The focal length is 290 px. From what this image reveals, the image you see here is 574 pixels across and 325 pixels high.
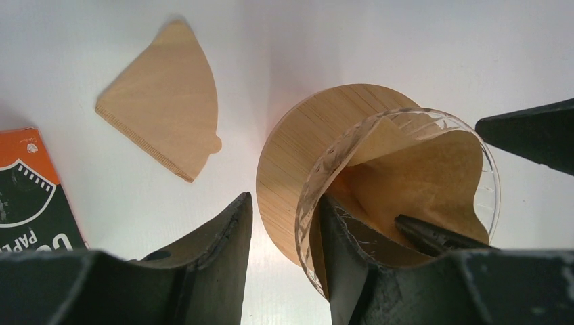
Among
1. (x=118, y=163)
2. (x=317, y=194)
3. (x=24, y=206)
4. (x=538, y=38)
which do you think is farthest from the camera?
(x=538, y=38)

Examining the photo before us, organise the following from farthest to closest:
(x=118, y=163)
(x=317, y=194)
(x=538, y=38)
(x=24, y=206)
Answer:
(x=538, y=38) > (x=118, y=163) > (x=24, y=206) > (x=317, y=194)

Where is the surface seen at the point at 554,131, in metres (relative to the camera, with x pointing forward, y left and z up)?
(0.128, -0.118, 0.015)

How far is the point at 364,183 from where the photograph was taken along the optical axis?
0.583ft

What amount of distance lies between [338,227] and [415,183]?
0.077 meters

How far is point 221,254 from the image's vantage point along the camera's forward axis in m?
0.077

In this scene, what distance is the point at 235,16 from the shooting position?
278 millimetres

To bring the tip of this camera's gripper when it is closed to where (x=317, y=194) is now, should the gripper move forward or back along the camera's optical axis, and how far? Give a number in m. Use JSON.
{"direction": "back", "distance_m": 0.029}

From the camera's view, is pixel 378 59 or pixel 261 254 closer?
pixel 378 59

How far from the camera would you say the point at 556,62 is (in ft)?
1.095

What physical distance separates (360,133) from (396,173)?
5.4 centimetres

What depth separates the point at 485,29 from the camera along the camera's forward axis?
31.5 centimetres

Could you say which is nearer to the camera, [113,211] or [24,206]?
[24,206]

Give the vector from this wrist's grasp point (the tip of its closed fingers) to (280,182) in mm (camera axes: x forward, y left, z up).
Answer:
(19, 3, 7)

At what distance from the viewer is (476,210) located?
13.5 centimetres

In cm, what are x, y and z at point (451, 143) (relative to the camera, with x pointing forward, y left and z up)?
(13.2, -7.4, 0.9)

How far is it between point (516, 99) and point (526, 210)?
0.467 ft

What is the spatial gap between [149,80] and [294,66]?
14.2cm

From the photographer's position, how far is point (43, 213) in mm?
250

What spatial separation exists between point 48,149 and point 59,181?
0.104 ft

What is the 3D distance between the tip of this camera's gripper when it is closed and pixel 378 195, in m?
0.057

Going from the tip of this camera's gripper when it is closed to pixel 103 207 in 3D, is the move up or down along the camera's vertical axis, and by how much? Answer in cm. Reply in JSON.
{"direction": "down", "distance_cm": 2.7}

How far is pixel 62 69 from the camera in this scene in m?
0.265

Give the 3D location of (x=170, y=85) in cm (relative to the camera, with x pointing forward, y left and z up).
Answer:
(28.1, 11.5, 7.6)

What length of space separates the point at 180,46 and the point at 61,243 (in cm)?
21.3

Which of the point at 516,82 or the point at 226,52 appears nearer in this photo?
the point at 226,52

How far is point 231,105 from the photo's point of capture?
0.293m
